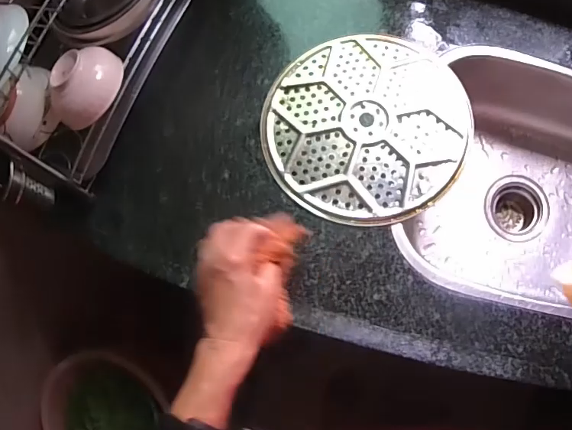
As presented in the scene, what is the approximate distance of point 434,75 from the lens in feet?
1.939

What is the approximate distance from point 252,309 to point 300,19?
440mm

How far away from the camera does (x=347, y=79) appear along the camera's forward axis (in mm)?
610

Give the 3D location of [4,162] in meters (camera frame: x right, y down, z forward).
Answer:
(-0.309, -0.048, 0.442)

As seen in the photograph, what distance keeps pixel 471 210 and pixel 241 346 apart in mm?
467

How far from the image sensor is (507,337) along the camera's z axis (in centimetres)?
49.4

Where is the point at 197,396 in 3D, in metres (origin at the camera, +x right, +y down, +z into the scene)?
(-0.080, 0.155, 0.379)

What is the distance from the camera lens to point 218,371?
1.272 feet

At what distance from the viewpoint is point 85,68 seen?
1.782ft

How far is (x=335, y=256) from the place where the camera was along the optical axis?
0.551m

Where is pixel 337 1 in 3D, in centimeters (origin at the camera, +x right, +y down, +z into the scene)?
(7.0, -31.8, 65.2)

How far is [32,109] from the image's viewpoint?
568mm

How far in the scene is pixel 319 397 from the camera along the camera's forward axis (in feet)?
3.726

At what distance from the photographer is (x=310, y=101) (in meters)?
0.610
